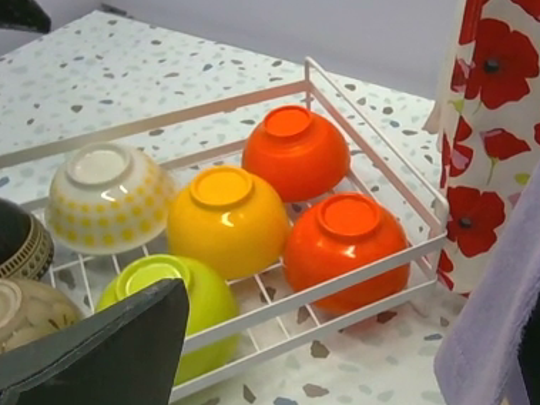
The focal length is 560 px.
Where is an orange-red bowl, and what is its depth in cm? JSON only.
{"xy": [297, 150], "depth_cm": 52.7}
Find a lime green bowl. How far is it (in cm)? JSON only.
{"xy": [214, 305], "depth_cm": 40.5}
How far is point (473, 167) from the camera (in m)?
0.406
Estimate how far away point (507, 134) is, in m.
0.389
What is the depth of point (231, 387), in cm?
45.3
